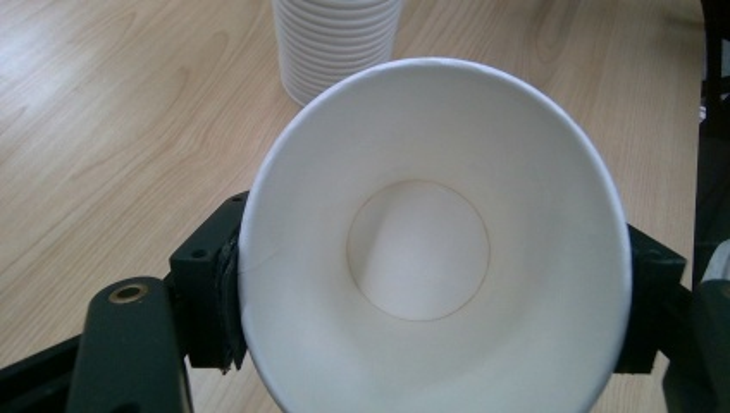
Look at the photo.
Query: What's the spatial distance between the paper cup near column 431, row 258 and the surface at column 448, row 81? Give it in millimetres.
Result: 57
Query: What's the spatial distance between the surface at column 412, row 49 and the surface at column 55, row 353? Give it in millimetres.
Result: 279
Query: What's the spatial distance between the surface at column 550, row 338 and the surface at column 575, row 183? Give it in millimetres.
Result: 33
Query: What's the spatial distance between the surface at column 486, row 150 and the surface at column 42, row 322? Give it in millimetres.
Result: 212
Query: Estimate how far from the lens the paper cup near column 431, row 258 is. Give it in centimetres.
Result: 11.5
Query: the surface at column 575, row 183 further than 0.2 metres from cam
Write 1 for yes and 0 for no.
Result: 0
